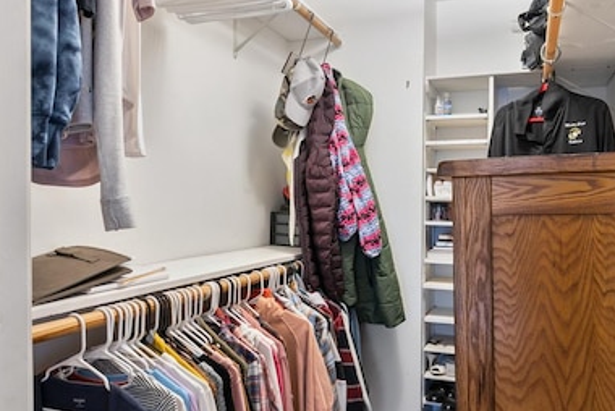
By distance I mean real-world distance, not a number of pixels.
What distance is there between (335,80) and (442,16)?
0.91 meters

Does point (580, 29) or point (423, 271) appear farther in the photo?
point (423, 271)

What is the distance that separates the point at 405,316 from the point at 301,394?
0.85 meters

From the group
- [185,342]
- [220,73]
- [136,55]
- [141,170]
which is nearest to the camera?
[136,55]

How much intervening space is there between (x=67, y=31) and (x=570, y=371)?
106 centimetres

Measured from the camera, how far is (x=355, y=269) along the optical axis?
2174 mm

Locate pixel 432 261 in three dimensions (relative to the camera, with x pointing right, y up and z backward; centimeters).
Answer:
(67, -30, -226)

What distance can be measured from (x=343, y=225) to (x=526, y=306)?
4.35 ft

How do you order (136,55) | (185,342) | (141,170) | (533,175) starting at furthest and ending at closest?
(141,170), (185,342), (136,55), (533,175)

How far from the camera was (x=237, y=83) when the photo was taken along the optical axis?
2218mm

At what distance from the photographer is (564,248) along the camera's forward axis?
2.40 ft

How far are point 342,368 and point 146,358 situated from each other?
95 cm

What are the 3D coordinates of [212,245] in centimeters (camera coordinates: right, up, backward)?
(-41, -18, -205)

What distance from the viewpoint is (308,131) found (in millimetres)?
2129

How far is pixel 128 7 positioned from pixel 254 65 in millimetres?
1337

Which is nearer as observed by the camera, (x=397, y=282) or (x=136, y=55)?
(x=136, y=55)

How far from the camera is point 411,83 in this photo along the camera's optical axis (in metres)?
2.31

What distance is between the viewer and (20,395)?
0.59 meters

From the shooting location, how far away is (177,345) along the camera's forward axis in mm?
1310

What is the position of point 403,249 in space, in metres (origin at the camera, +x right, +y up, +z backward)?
(0.52, -0.24, -2.30)

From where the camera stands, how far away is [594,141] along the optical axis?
179cm

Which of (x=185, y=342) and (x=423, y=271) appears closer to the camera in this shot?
(x=185, y=342)

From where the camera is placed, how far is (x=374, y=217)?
2.08 meters
